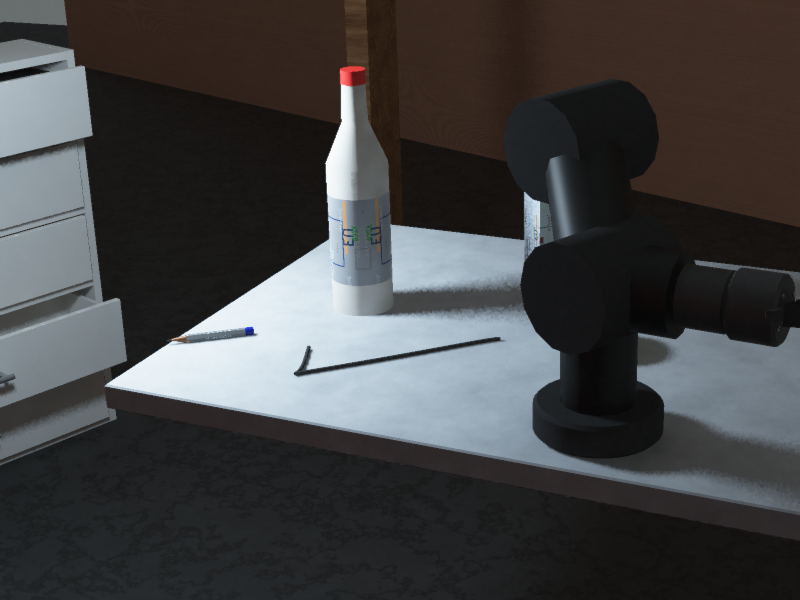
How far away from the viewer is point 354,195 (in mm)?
1712

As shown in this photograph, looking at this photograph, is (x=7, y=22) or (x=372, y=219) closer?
(x=372, y=219)

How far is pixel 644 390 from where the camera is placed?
1459 mm

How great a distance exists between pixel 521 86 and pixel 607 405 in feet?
10.61

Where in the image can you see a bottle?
[359, 208]

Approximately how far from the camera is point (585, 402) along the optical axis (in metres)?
1.41

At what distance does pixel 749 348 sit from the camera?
1.64 meters

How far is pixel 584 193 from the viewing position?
1.27 metres

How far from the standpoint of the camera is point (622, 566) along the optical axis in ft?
7.78

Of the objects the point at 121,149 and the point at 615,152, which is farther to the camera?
the point at 121,149

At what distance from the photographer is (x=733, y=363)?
1.60 meters

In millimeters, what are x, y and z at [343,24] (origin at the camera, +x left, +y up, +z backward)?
(200, 973, -5045)

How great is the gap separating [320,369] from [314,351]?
0.06m

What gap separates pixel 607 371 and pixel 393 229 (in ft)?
2.43

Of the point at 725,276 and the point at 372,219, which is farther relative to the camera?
the point at 372,219

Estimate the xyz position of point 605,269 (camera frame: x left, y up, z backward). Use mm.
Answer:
(-172, 25, -1192)

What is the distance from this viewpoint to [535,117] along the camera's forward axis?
4.362 feet

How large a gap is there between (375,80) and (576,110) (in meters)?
1.72
